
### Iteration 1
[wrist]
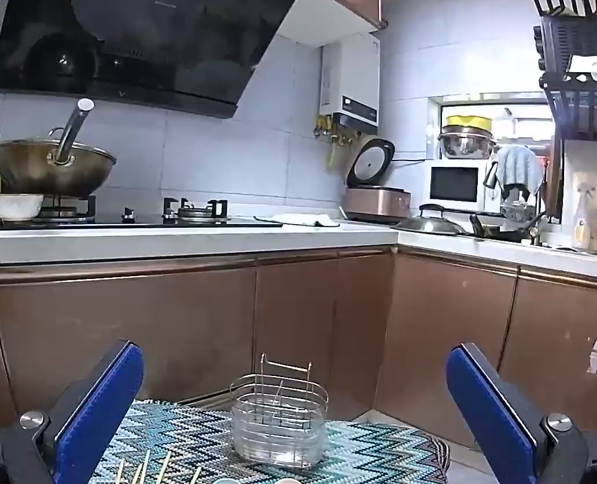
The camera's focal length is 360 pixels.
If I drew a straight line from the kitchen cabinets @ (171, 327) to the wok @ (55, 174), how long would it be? About 0.411 m

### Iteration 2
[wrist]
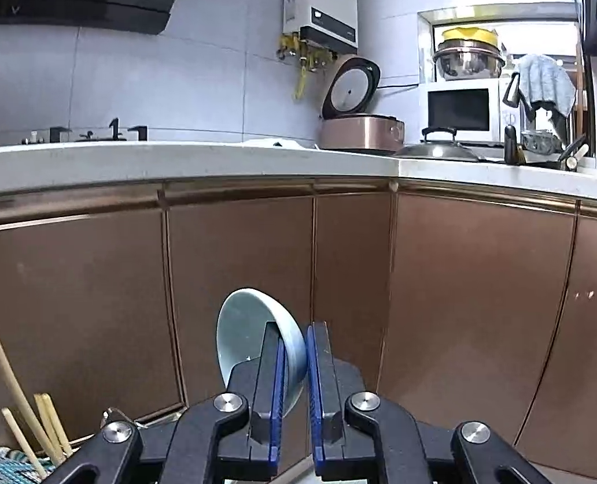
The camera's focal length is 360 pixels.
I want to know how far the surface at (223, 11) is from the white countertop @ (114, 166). About 0.969 m
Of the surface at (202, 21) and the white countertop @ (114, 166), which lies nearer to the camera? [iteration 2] The white countertop @ (114, 166)

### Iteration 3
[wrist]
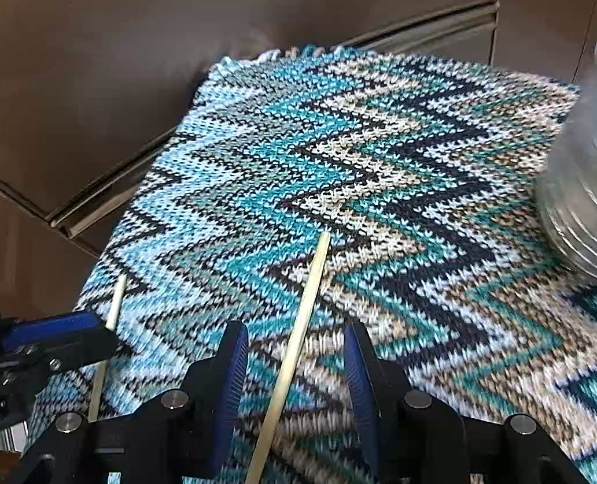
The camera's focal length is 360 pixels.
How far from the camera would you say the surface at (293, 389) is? About 0.151 m
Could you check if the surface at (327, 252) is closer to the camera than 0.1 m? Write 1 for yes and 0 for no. 0
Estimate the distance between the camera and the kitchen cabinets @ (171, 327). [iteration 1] About 0.679 m
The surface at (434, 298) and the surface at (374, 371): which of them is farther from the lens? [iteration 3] The surface at (434, 298)

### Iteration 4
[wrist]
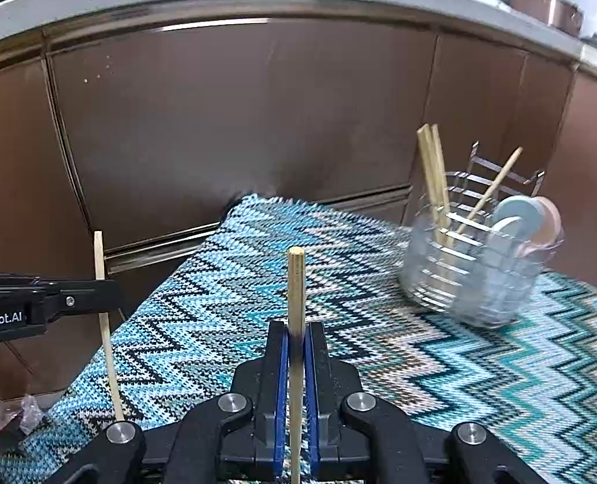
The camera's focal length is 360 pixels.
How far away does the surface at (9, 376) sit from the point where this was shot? About 0.526 m
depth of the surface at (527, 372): About 0.303 m
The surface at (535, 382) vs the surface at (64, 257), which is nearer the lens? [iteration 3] The surface at (535, 382)
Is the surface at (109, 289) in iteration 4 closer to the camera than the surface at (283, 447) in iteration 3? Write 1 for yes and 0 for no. 0
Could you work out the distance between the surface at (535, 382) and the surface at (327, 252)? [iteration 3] About 0.117 m
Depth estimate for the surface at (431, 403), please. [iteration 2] About 0.853 m
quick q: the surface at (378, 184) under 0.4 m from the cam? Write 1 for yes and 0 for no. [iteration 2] 0
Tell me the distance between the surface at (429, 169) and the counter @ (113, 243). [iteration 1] About 1.523 m
